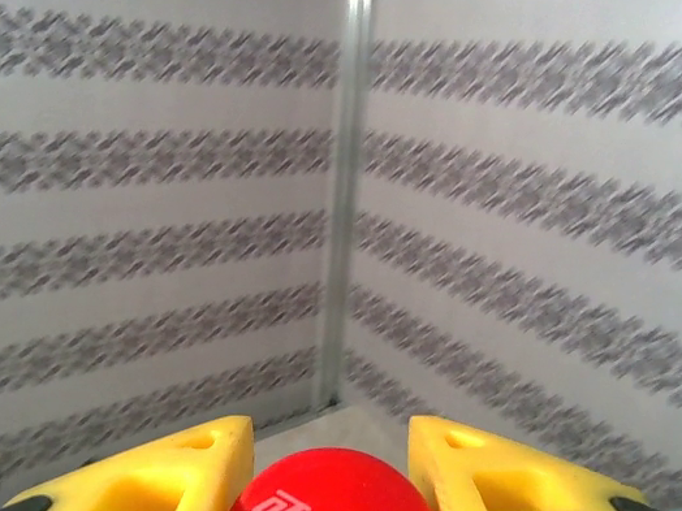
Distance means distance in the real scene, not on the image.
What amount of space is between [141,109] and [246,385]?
499mm

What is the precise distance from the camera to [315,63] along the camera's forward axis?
777 mm

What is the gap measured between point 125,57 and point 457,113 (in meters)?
0.430

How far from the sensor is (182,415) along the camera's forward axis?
33.30 inches

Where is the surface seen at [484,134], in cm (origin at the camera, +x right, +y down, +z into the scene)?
(18.4, -15.5, 65.7)

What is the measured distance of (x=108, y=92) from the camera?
620 millimetres

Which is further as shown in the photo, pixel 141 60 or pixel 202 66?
pixel 202 66

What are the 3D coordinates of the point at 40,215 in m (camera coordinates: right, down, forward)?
(-0.370, -0.050, 0.619)

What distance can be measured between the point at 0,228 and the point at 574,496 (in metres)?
0.692

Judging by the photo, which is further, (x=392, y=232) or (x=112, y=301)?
(x=392, y=232)

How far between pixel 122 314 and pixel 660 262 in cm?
67.1

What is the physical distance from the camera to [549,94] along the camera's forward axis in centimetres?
58.0

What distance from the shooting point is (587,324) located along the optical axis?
0.587 m

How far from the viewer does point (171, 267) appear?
74.6 centimetres

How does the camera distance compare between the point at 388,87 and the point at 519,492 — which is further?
the point at 388,87

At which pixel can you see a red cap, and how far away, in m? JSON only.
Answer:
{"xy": [329, 509], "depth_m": 0.074}

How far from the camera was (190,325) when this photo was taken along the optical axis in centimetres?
79.9

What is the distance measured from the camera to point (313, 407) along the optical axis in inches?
40.10
